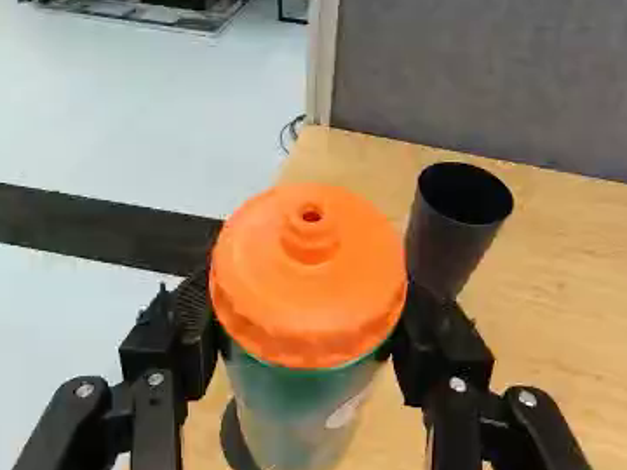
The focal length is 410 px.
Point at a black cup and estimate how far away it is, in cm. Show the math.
Position in the image: (455, 225)
Endpoints: (413, 203), (486, 250)
Apparent span = sqrt((486 - 413)**2 + (250 - 203)**2) = 87 px
True span ~ 8.0 cm
Distance = focal length * true span / apparent span = 410 * 8.0 / 87 = 37.7 cm
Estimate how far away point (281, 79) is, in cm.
228.7
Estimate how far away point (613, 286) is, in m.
0.520
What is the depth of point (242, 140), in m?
1.901
